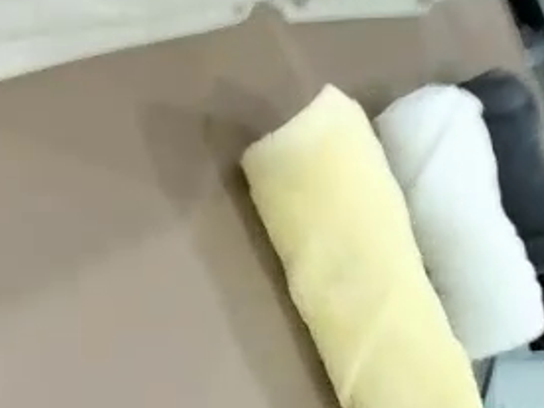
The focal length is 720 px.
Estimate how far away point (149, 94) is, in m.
0.365
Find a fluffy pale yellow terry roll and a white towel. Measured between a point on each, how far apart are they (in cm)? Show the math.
Fluffy pale yellow terry roll: at (329, 199), depth ≈ 38.5 cm
White towel: at (434, 133), depth ≈ 51.8 cm
Difference in the image plane ≈ 9.8 cm
Depth difference = 51.8 − 38.5 = 13.3 cm
Distance = √(difference in the image plane² + depth difference²) = √(9.8² + 13.3²) = 16.5 cm
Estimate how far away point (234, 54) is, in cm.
43.2
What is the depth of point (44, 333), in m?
0.285
